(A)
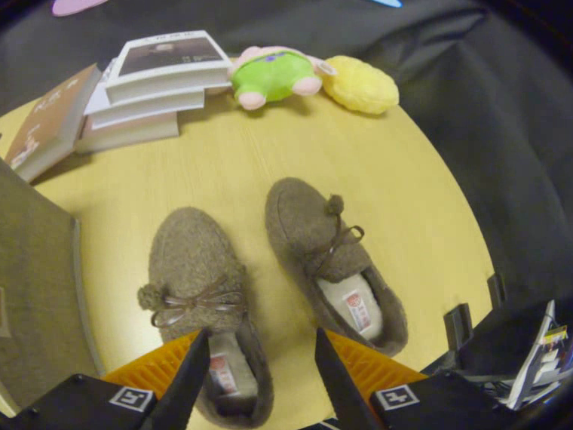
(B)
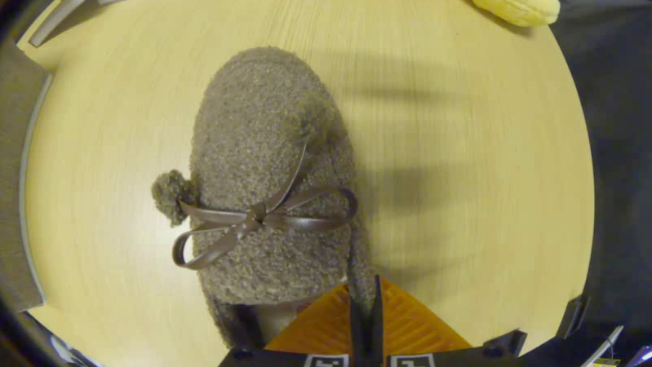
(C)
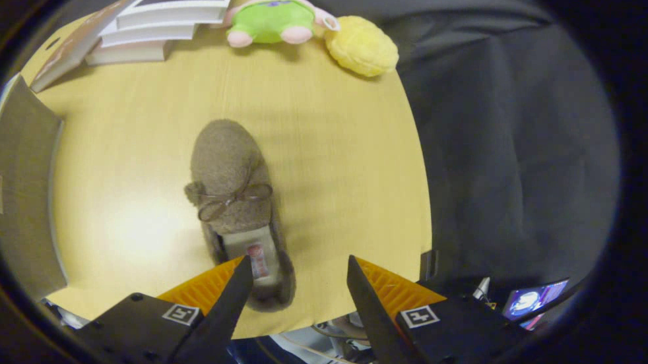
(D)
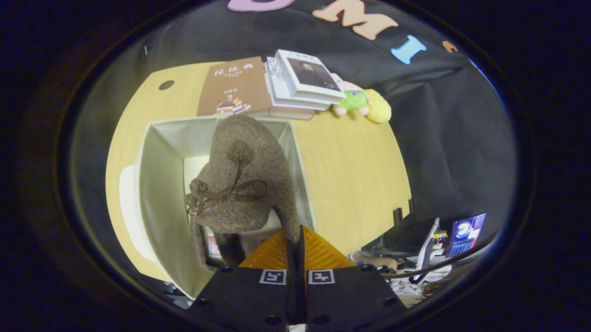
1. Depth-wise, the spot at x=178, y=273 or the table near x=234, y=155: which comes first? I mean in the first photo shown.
the spot at x=178, y=273
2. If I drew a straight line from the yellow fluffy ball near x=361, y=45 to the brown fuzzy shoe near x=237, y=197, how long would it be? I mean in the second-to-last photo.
My estimate is 38.0 centimeters.
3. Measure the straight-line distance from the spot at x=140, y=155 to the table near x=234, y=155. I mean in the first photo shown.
Best guess: 13.4 centimeters.
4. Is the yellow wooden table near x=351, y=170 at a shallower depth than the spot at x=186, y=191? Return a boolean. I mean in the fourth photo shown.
false
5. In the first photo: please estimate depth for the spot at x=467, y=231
Roughly 38.9 centimeters.
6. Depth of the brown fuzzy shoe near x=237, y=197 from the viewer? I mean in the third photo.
Around 18.0 centimeters.
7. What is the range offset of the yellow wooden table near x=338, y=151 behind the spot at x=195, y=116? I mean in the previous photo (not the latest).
Something like 10.8 centimeters.
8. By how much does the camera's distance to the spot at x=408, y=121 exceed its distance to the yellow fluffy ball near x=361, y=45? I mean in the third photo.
14.7 centimeters farther.
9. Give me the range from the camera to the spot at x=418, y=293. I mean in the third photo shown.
It's 9.1 centimeters away.
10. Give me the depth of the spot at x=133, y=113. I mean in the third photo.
Roughly 19.0 centimeters.
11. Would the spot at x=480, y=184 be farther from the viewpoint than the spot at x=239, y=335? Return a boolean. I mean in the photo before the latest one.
true
